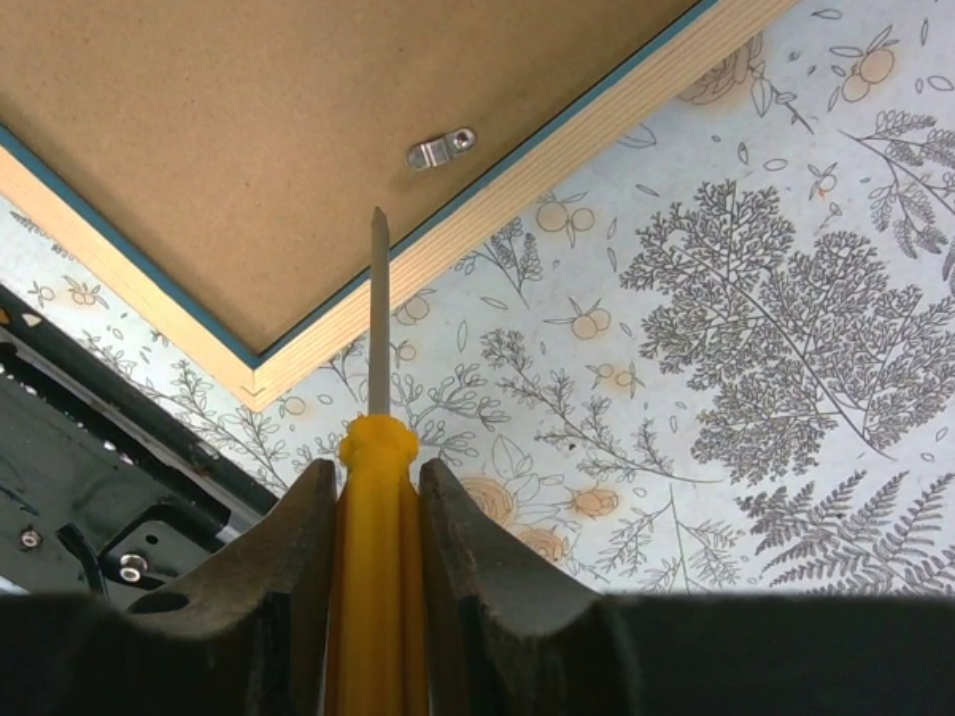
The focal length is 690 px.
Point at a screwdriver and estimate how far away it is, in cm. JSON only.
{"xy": [377, 710], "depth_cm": 9.6}
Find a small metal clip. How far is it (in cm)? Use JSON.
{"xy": [433, 151], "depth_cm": 22.2}
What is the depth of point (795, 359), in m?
0.270
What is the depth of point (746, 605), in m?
0.034
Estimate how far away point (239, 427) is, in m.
0.303
